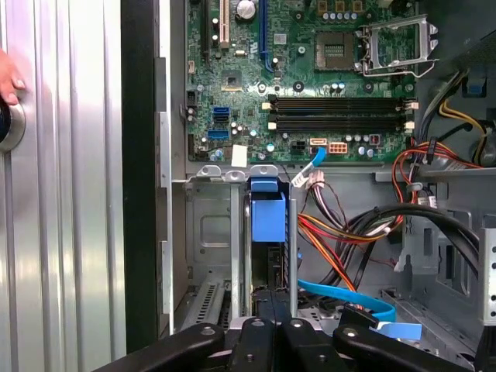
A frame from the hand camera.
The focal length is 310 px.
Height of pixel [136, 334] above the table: 17.4 centimeters
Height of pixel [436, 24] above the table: 3.4 centimeters
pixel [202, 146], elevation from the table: 1.6 centimeters
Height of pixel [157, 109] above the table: 16.8 centimeters
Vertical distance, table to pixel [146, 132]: 17.3 centimeters
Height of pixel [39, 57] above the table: 0.0 centimeters
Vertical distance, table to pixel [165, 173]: 16.6 centimeters
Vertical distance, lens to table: 34.9 centimeters
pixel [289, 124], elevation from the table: 1.9 centimeters
